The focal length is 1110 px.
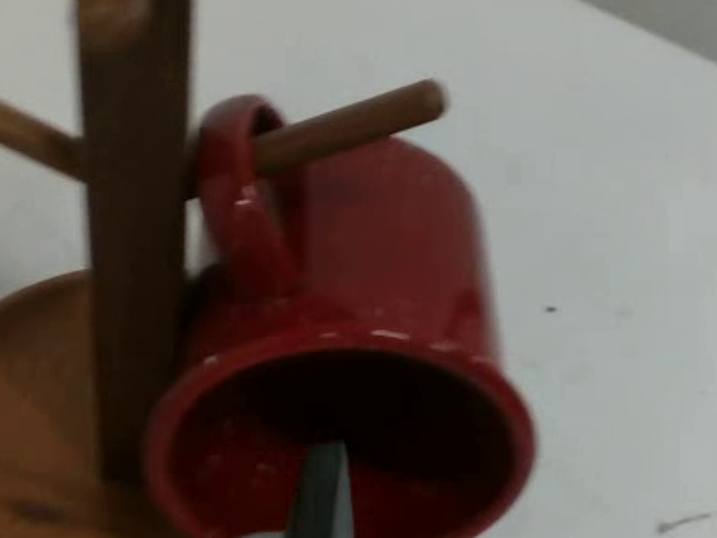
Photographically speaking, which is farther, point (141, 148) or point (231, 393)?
point (231, 393)

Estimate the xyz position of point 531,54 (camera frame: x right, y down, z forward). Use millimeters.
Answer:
(84, -104, 546)

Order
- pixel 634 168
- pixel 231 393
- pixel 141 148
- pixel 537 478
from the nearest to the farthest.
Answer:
pixel 141 148 < pixel 231 393 < pixel 537 478 < pixel 634 168

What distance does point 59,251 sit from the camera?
0.416m

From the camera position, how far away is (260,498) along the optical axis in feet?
1.029

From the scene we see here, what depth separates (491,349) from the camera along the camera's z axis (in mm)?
267

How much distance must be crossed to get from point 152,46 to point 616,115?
0.343 metres

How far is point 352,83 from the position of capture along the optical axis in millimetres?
510

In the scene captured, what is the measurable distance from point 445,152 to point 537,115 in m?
0.055

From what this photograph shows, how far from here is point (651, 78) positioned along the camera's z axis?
0.549 metres

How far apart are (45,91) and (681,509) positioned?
11.91 inches

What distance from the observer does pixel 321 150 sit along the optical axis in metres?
0.255

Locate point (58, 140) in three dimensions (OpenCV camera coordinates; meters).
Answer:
(-0.067, -0.029, 0.257)

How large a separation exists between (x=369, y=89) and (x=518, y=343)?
0.150 metres

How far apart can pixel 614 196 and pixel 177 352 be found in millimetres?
262

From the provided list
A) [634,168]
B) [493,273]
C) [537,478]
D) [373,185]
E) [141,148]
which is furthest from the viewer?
[634,168]

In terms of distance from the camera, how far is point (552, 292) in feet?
1.462

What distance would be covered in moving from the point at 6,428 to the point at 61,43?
205 millimetres

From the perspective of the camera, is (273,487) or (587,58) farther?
(587,58)

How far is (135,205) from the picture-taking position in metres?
0.257

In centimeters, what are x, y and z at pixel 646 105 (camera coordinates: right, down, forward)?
(13.8, -7.8, 53.5)

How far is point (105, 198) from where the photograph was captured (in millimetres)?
255

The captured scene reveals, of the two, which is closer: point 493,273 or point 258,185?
point 258,185
